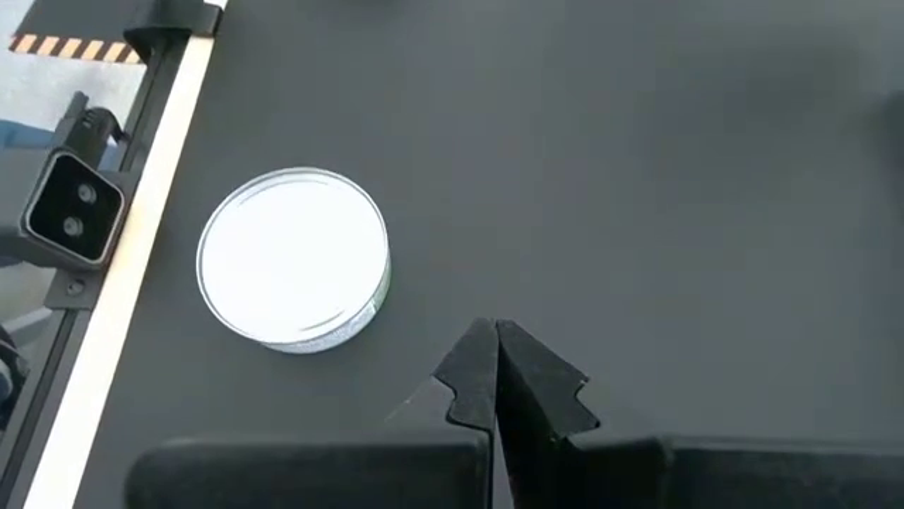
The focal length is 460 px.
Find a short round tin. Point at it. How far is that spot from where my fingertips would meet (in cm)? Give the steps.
Where the fingertips would meet: at (497, 334), depth ≈ 10.9 cm
Short round tin: at (293, 246), depth ≈ 20.9 cm
Ahead = object depth − fingertip depth = 20.9 − 10.9 = 10.0 cm
Right of the fingertips ≈ -8.4 cm
Down from the fingertips ≈ -2.3 cm
Distance = √(ahead² + right² + down²) = √(10.0² + (-8.4)² + (-2.3)²) = 13.3 cm
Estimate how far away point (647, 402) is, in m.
0.222
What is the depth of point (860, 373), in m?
0.234
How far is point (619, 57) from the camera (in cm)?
31.1
